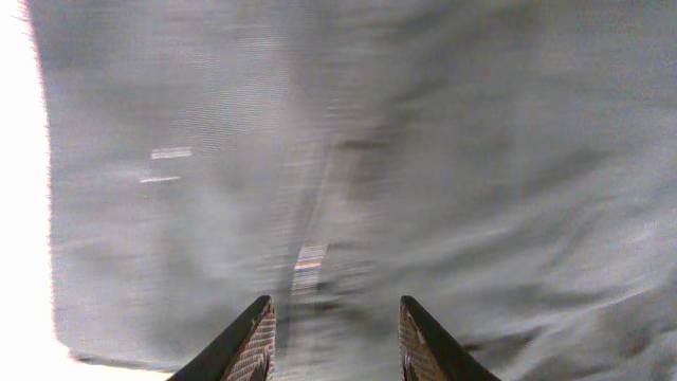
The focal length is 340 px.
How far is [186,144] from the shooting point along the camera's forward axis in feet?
0.418

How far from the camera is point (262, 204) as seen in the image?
5.87 inches

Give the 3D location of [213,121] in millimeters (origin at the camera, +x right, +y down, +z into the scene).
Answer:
(-46, -26, 124)

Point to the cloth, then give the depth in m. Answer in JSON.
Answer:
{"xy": [444, 159], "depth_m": 0.152}

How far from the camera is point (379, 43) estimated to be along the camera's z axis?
0.391ft

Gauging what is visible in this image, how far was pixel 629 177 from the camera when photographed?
181 mm

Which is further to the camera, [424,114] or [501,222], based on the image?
[501,222]

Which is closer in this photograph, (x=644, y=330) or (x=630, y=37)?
(x=630, y=37)

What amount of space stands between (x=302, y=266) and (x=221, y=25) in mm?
112

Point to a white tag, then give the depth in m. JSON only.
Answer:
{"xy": [308, 264], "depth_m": 0.173}

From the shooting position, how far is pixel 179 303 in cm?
17.5

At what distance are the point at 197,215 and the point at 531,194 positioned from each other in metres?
0.161

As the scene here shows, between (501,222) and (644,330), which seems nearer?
(501,222)

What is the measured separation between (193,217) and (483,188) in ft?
0.440

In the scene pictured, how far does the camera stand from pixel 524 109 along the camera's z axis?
5.69 inches

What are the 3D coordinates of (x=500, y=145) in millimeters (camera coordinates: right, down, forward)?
(72, -21, 153)

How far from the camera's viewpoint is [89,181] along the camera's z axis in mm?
129

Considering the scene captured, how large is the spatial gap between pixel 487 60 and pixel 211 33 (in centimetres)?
9.9

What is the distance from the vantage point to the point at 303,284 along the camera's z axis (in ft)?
0.588
